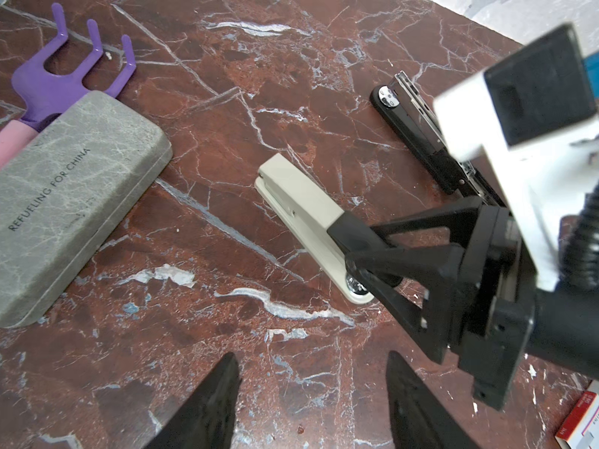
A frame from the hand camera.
Is the black stapler seen at x=408, y=128 to your left, gripper-wise?
Answer:
Nope.
To get my fingers lined up with the purple rake seen at x=54, y=91, which way and how far do I move sideways? Round it.
Answer:
I'd say 22 cm left.
What's the depth to the grey case seen at x=51, y=202? Round it.
Answer:
About 17 cm from the camera.
What horizontal-and-vertical displacement aligns the gripper with the grey case seen at x=51, y=202? Round it.
Answer:
Shift 18 cm left and 2 cm up.
Guess how far the black stapler seen at x=408, y=128 is from the lens. Round it.
Answer:
The camera is 31 cm from the black stapler seen at x=408, y=128.
Work out where to send the fingers, relative to themselves, to reach the beige stapler seen at x=300, y=198. Round it.
Answer:
That's 1 cm left, 1 cm up and 13 cm forward.
in my own camera frame should I move up or down so I'm pointing straight at the purple rake seen at x=54, y=91
Answer:
Should be up.
